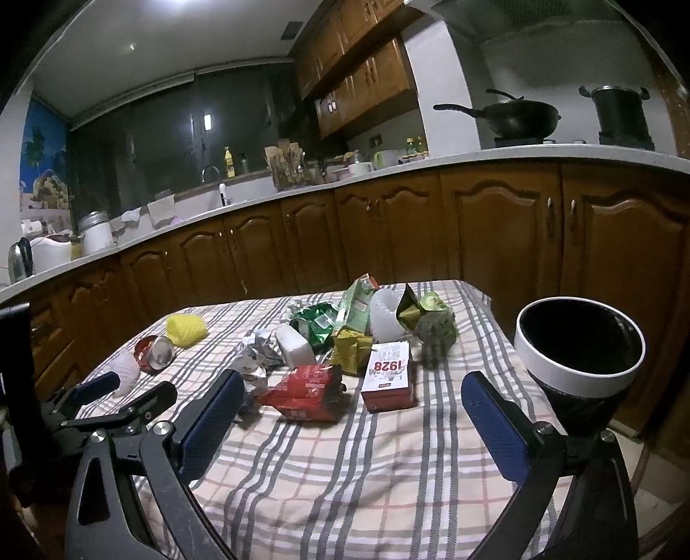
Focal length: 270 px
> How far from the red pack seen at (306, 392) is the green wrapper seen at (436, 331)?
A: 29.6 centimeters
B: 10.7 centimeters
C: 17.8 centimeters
C: 17.8 centimeters
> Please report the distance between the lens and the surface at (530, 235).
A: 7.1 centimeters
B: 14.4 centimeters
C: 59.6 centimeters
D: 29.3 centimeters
C: 59.6 centimeters
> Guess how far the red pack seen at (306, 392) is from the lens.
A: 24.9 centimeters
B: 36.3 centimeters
A: 24.9 centimeters
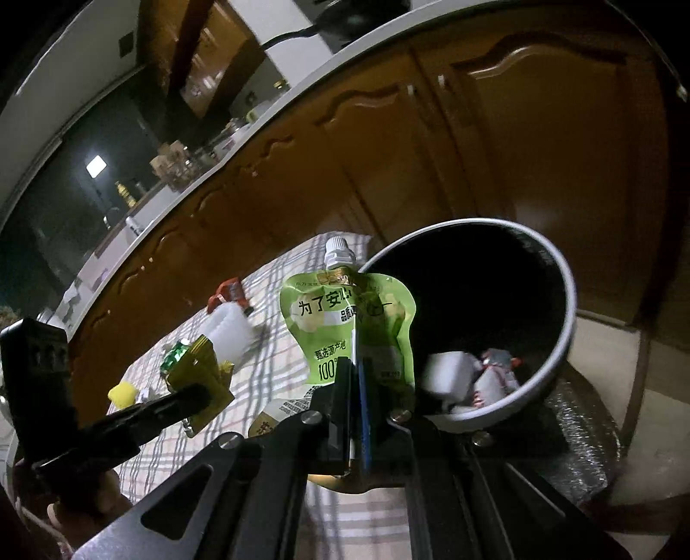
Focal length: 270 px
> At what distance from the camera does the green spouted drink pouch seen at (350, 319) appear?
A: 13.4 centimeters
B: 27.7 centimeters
A: 13.4 centimeters
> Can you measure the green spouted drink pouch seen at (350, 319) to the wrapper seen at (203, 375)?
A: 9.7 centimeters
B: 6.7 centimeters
A: 9.7 centimeters
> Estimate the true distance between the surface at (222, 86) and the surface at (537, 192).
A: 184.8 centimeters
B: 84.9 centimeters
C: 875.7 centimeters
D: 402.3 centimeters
A: 184.8 centimeters
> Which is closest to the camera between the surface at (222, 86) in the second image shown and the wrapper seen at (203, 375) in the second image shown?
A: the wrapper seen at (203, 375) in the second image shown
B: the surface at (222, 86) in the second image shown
A: the wrapper seen at (203, 375) in the second image shown
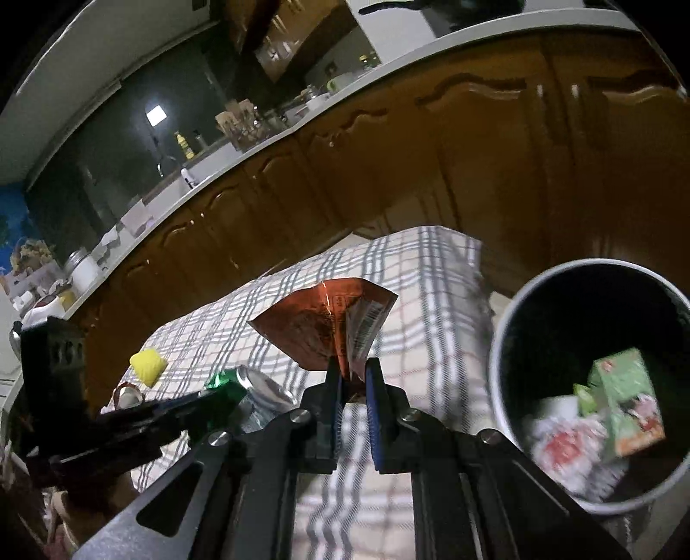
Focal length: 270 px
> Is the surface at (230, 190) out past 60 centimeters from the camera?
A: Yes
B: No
A: Yes
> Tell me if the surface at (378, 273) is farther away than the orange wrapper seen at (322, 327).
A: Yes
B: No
A: Yes
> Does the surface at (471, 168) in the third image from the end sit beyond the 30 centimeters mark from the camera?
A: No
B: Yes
B: Yes
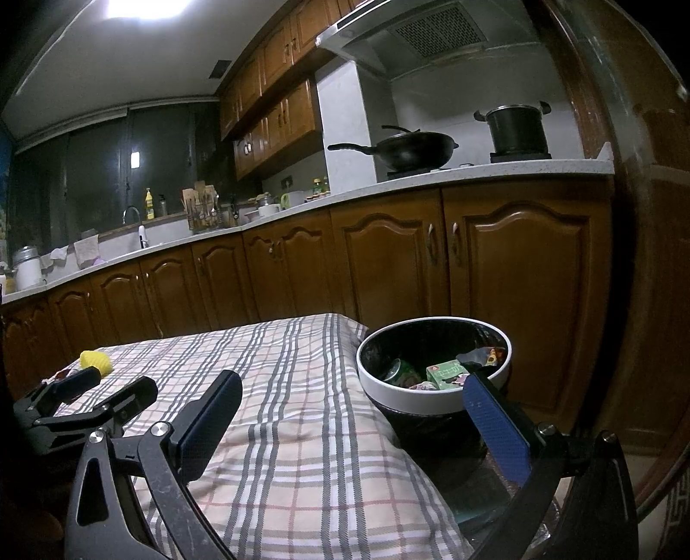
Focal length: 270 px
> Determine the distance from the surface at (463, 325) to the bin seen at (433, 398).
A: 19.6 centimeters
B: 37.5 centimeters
A: 19.6 centimeters
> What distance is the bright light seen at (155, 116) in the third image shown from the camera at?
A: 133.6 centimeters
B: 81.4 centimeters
A: 133.6 centimeters
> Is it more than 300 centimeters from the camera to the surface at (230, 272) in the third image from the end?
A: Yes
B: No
B: No
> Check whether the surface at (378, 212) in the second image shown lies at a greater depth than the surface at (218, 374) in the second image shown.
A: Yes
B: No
A: Yes
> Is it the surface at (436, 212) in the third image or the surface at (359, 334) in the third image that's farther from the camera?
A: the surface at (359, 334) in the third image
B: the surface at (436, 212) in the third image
B: the surface at (436, 212) in the third image
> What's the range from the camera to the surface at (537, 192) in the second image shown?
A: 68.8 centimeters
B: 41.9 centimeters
B: 41.9 centimeters
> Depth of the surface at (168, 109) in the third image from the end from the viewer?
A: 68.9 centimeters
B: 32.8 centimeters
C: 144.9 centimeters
C: 144.9 centimeters
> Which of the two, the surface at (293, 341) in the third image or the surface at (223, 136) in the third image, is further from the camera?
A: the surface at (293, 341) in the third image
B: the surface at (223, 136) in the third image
B: the surface at (223, 136) in the third image
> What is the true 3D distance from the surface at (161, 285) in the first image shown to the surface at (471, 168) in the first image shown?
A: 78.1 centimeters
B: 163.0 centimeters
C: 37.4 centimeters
B: 163.0 centimeters
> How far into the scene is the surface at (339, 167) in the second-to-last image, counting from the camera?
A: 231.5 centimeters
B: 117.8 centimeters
B: 117.8 centimeters
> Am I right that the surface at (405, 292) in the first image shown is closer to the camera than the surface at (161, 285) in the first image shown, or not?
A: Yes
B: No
A: Yes
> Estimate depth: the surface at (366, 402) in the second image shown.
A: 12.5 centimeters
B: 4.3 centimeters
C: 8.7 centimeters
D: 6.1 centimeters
C: 8.7 centimeters
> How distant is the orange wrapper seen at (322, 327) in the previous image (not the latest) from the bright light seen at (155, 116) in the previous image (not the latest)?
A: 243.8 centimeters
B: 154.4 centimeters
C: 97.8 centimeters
A: 243.8 centimeters
